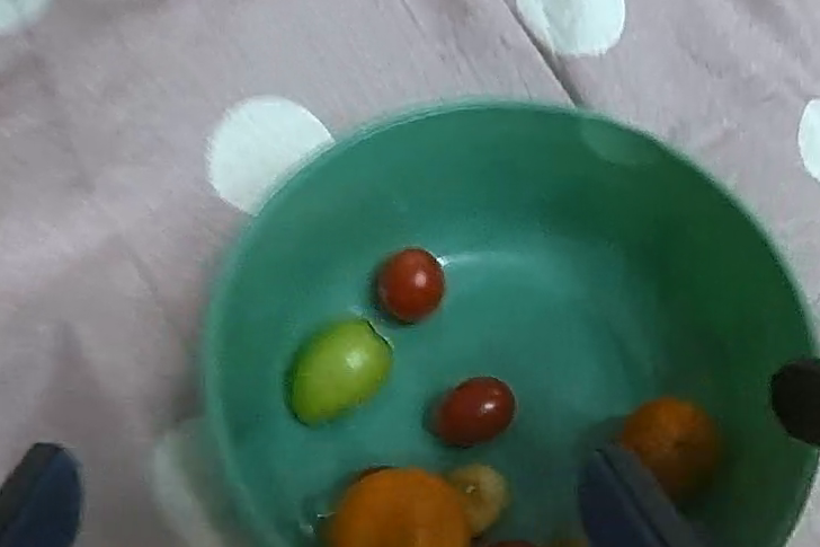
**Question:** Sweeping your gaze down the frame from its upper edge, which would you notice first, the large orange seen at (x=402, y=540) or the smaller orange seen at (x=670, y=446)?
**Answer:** the smaller orange

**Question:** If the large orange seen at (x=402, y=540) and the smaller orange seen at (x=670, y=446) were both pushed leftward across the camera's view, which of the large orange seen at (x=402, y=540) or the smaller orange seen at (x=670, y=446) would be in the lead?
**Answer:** the large orange

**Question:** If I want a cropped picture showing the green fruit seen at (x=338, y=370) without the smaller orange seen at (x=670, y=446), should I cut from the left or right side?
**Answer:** right

